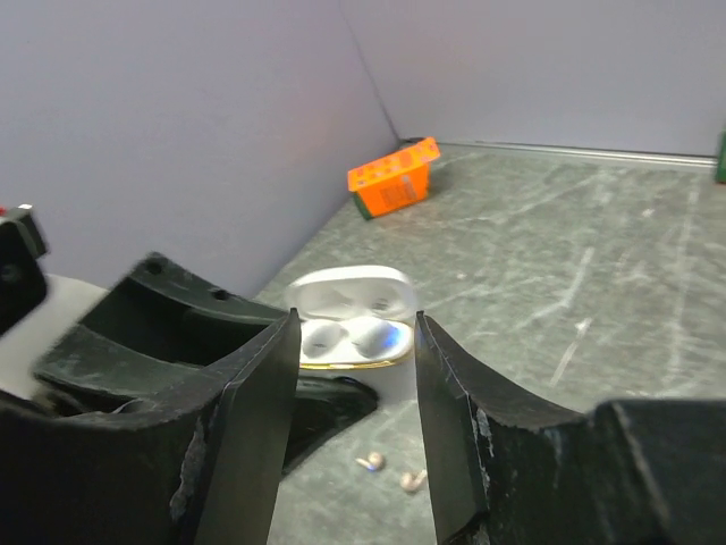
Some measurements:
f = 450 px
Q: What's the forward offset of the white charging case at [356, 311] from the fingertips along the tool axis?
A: 0.8 inches
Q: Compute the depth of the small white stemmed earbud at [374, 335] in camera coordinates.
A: 6.3 inches
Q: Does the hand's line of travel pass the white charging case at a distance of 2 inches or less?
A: yes
